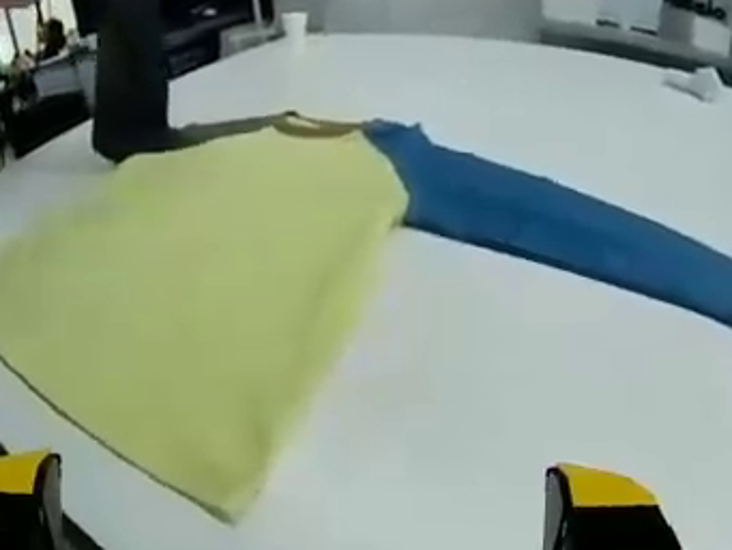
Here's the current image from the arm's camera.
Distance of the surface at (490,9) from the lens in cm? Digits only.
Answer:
229.5
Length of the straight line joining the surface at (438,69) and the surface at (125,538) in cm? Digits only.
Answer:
79.0
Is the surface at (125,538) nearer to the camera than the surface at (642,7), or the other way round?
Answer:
surface at (125,538)
